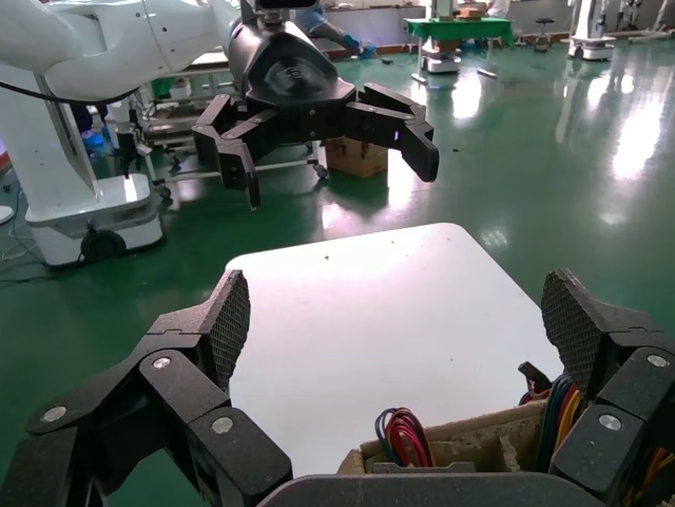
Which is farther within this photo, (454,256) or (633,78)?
(633,78)

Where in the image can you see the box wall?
(463, 436)

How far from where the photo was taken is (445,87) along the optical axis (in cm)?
519.8

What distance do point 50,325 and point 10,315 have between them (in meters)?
0.234

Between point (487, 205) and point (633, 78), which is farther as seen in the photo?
point (633, 78)

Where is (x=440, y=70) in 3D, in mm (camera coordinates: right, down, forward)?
(1356, -2406, 5989)

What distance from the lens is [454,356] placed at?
755 millimetres

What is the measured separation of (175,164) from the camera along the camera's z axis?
11.343ft

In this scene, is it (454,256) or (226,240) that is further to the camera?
(226,240)

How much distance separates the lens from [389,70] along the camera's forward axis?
621.0 centimetres

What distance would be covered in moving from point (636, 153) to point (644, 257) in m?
1.537

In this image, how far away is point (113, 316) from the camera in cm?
206.1

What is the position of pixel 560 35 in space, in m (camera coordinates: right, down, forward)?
(3.701, -3.615, 7.415)

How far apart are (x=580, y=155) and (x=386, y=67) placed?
376.9 centimetres

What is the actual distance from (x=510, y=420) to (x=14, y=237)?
3.105 m

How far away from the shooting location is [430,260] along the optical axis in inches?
39.26

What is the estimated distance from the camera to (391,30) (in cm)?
710.6

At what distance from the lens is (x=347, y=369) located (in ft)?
2.445
